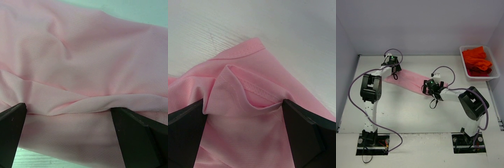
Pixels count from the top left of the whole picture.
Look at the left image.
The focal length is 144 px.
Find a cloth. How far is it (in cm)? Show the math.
Pixel: (80, 54)
Edges: (44, 154), (81, 7)
Size in pixels = √((81 - 44)² + (154 - 7)²) = 152 px
Actual size ≈ 16.1 cm
Depth = focal length · actual size / size in pixels = 144 · 16.1 / 152 = 15.3 cm
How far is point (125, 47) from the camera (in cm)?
15.1
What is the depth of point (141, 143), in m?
0.09
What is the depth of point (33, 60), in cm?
15.6
